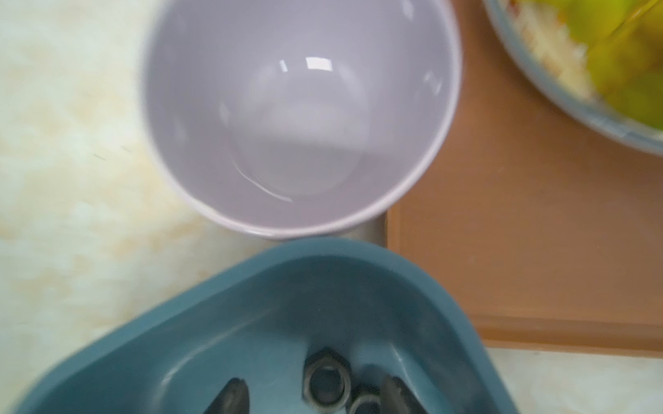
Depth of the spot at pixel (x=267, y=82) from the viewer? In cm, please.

~14.5 cm.

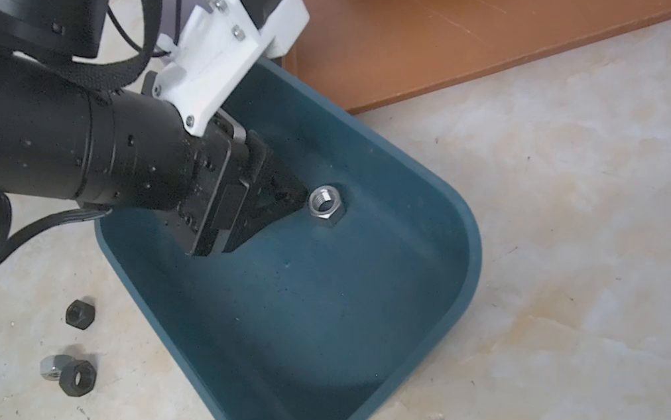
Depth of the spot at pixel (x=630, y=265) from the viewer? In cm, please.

~25.3 cm.

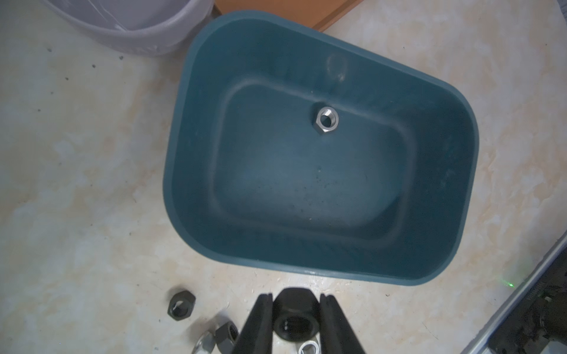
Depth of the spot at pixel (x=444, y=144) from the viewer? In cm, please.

~18.6 cm.

